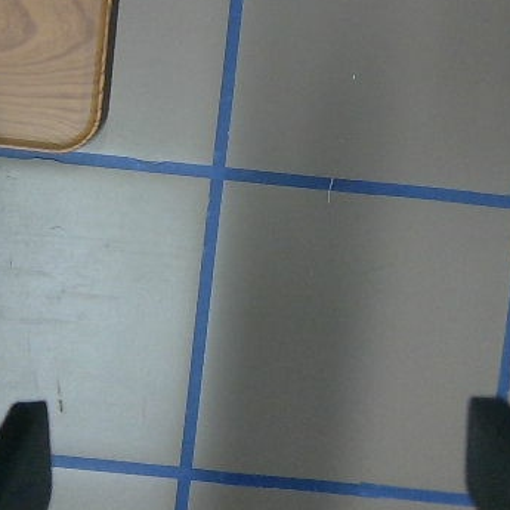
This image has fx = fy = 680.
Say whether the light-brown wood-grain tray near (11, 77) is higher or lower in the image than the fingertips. In the image, the light-brown wood-grain tray near (11, 77) appears higher than the fingertips.
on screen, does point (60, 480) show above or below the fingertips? Point (60, 480) appears below the fingertips in the image.
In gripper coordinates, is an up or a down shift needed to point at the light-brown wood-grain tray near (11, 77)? For pointing at the light-brown wood-grain tray near (11, 77), the required vertical shift in the end effector's frame is up.
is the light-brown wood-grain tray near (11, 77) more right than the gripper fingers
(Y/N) N
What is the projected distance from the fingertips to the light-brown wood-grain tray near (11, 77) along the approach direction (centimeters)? The light-brown wood-grain tray near (11, 77) is 37.4 cm ahead.
